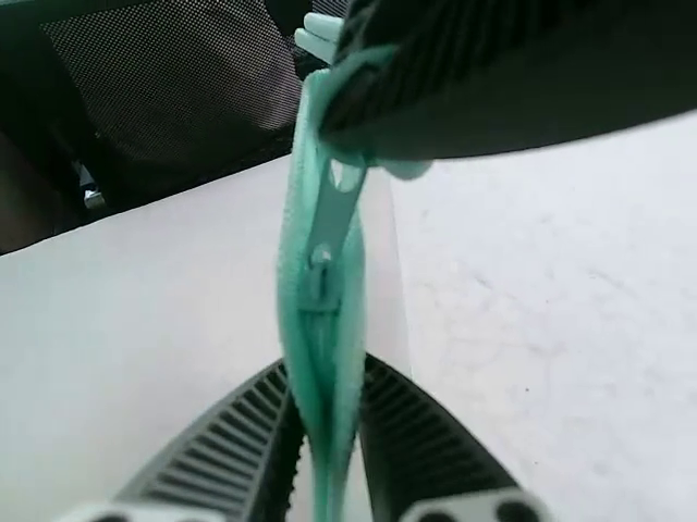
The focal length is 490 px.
Q1. From the camera, how far is the pouch at (x=328, y=327)? (Unit: cm) Return JSON.
A1. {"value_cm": 11.2}

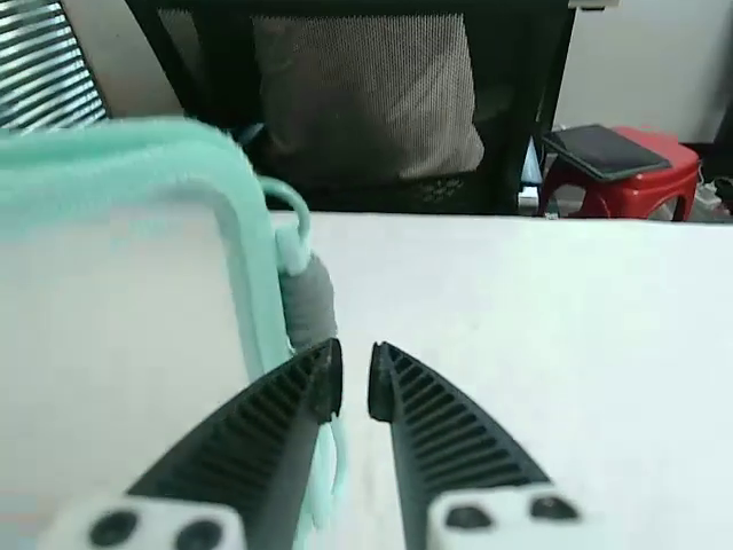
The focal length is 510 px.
Q2. From the camera, how far is the spot at (x=331, y=68)? (Unit: cm) Return JSON.
A2. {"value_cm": 57.7}

